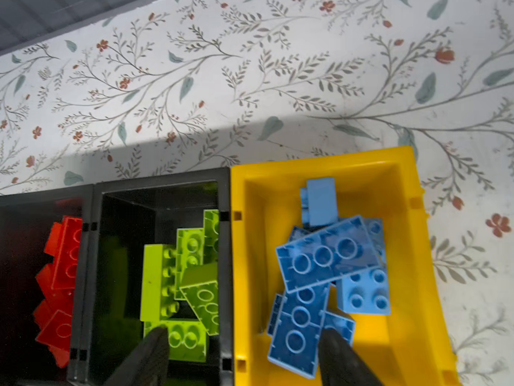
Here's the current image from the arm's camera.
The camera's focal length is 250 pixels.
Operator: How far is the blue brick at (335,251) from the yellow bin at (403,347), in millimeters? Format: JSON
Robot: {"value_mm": 82}
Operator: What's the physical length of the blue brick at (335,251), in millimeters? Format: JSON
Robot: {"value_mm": 64}
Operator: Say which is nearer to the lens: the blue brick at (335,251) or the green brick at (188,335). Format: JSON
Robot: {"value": "blue brick"}
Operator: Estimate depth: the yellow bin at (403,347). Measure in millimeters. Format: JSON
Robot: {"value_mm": 178}
